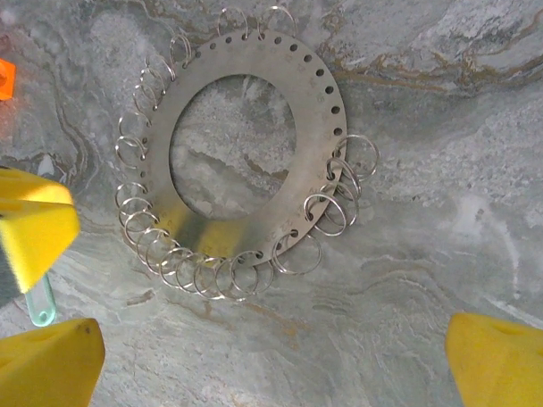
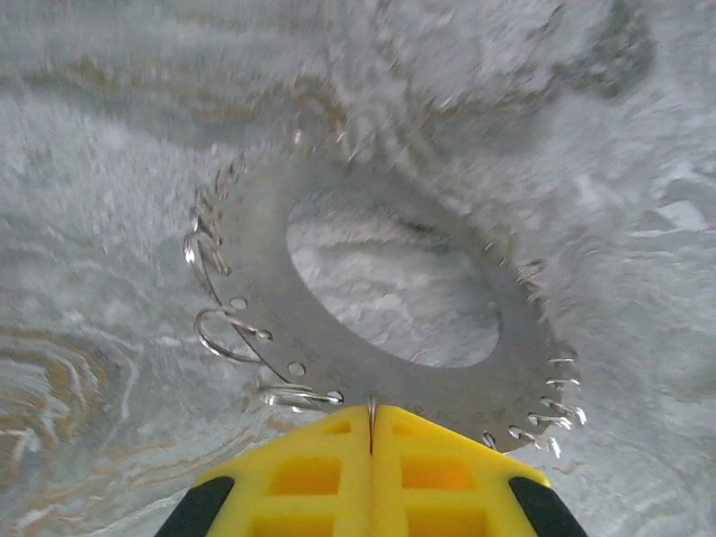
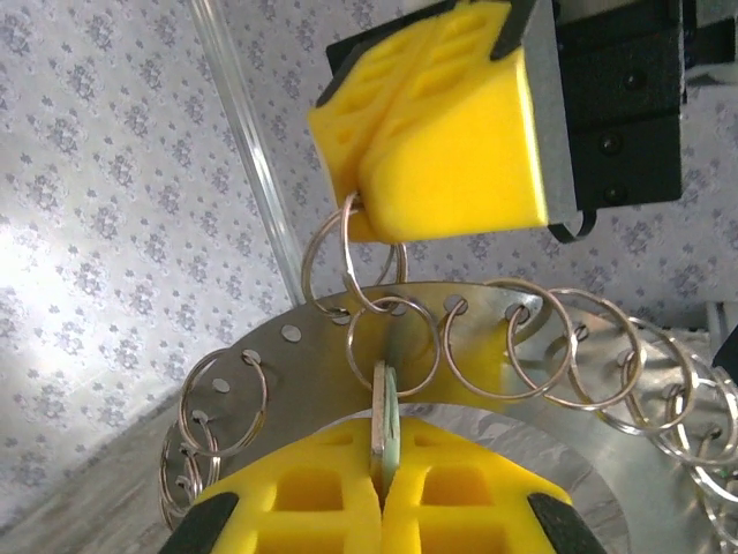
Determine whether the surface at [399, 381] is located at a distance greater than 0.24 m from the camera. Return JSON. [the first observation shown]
{"answer": false}
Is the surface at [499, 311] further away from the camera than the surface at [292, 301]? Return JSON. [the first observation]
{"answer": false}
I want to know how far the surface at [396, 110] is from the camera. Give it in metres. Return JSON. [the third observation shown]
{"answer_m": 0.088}
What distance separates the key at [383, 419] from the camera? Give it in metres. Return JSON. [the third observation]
{"answer_m": 0.071}
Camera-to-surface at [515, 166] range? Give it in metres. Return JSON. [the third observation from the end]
{"answer_m": 0.142}
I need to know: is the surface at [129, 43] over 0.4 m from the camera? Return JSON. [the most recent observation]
{"answer": true}
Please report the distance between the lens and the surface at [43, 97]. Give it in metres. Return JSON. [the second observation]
{"answer_m": 0.177}
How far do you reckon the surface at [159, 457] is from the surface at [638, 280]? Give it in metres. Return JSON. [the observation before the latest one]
{"answer_m": 0.243}
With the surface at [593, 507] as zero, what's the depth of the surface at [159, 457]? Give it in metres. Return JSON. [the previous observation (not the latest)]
{"answer_m": -0.038}
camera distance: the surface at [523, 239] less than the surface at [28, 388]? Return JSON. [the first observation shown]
{"answer": false}
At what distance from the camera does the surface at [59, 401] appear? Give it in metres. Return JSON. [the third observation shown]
{"answer_m": 0.620}
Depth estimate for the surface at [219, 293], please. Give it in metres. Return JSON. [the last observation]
{"answer_m": 0.846}
